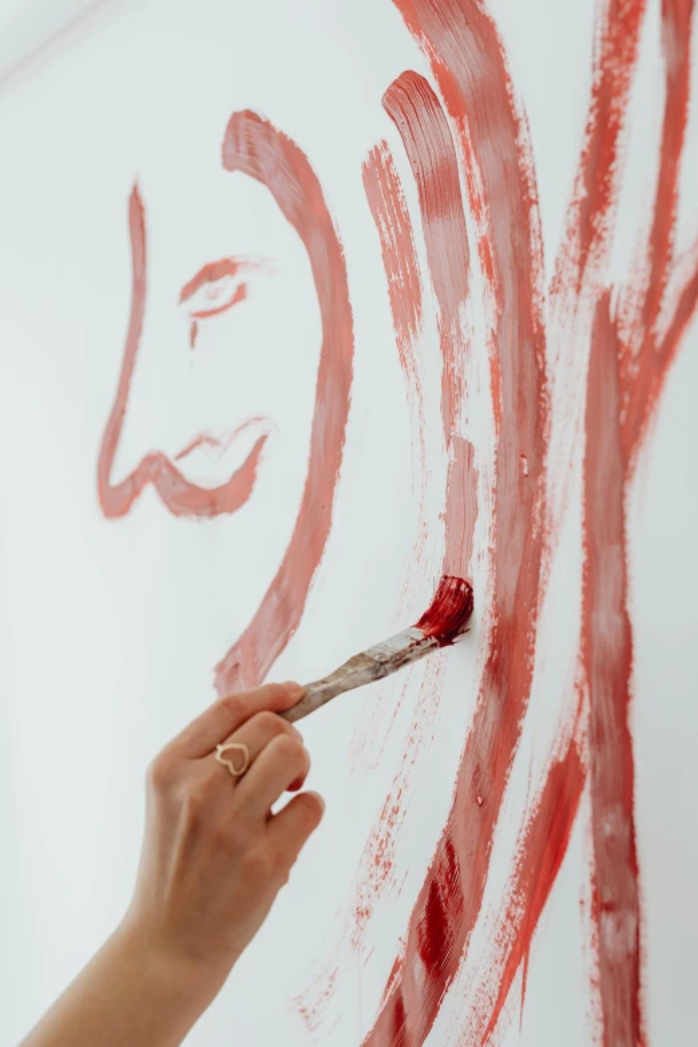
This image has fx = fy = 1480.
What's the range from the camera to the paintbrush in meters? Round it. -> approximately 0.69 m
